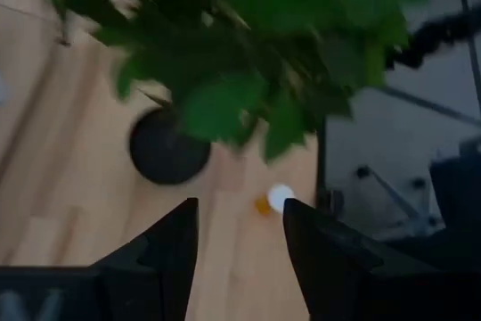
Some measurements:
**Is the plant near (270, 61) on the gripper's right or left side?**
Right.

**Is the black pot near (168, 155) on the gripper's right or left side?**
Left.

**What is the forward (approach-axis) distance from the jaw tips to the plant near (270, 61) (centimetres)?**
4.7 cm.

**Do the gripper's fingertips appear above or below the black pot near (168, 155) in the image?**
Below.

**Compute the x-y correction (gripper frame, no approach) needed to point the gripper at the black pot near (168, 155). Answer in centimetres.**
Left by 8.3 cm and down by 7.9 cm.

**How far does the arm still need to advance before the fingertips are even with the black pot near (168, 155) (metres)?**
0.305 m.

